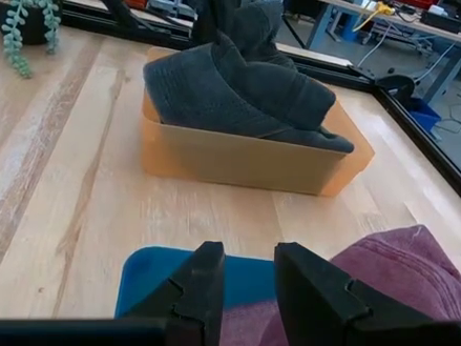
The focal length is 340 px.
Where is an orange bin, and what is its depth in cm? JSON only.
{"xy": [247, 159], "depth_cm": 35.3}
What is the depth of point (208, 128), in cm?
34.2
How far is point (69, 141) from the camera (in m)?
0.36
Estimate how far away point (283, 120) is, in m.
0.34
